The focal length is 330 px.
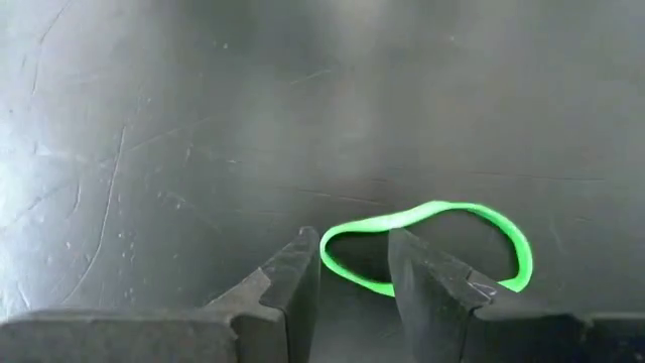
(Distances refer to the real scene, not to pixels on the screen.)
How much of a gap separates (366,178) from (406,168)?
0.053ft

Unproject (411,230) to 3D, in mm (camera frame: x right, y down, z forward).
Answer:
(32, 17, 123)

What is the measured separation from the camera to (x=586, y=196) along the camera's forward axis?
12.4cm

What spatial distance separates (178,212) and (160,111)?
4.1 cm

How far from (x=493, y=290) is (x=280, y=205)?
80mm

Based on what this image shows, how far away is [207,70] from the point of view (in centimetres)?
13.1

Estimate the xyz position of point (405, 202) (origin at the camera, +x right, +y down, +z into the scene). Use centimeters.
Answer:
(3.0, 0.7, 12.4)

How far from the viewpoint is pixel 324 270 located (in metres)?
0.122

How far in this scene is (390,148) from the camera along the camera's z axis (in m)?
0.127

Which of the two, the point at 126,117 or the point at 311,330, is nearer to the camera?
the point at 311,330

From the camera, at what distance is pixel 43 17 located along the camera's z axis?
0.134 metres

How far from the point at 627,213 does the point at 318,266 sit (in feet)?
0.396

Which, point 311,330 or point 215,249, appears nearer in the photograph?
point 311,330

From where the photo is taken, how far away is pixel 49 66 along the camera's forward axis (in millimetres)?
132

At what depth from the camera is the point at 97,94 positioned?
131 millimetres

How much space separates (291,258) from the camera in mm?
80

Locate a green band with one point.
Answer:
[411, 216]

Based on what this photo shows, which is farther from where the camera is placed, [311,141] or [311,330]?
[311,141]
